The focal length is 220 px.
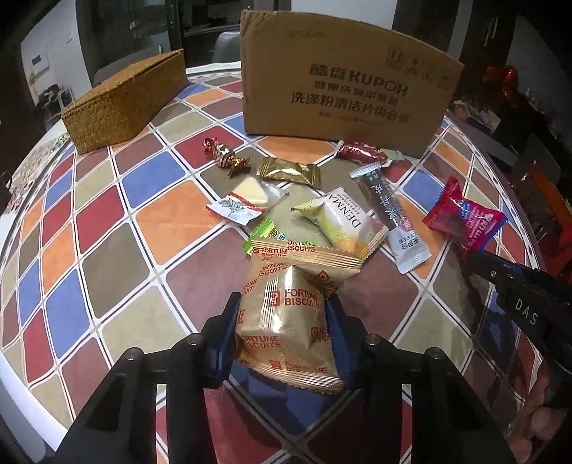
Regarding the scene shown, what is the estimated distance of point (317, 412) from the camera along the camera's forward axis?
10.4cm

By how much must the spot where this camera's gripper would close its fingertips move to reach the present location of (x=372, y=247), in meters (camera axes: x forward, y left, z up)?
(0.019, -0.064, 0.031)

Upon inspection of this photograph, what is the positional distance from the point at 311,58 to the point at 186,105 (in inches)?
9.82

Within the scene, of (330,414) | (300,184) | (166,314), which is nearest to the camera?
(330,414)

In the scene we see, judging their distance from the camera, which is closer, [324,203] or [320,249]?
[320,249]

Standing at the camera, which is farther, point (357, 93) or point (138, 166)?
point (138, 166)

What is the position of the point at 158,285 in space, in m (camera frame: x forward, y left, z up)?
(0.141, 0.091, -0.032)

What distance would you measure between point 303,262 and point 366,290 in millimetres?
76

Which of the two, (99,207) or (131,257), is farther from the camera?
(99,207)

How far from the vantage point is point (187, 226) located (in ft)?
0.550

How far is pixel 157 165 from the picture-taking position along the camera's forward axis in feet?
0.684

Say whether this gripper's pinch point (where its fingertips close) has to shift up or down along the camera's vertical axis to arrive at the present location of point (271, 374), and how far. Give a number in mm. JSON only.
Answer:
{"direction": "down", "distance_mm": 24}

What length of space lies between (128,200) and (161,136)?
0.117 m

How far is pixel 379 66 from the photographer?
0.142 m

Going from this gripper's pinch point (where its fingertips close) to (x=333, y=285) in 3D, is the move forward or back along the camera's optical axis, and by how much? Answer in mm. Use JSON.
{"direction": "back", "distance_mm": 34}

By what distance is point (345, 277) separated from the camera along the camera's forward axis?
0.094 m

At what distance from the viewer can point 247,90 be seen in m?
0.181

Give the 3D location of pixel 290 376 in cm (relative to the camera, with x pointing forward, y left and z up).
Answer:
(8.2, -0.3, -5.7)

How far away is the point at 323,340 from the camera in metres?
0.085

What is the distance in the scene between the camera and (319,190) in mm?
193

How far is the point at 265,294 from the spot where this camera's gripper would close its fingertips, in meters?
0.042

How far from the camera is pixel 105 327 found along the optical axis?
0.118 m

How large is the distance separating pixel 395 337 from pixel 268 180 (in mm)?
166

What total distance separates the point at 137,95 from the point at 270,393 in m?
0.389

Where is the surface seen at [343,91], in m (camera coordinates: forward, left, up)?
(0.174, -0.059, 0.150)

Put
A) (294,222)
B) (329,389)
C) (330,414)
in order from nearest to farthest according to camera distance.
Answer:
(329,389), (330,414), (294,222)

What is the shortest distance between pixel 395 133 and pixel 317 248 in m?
0.205
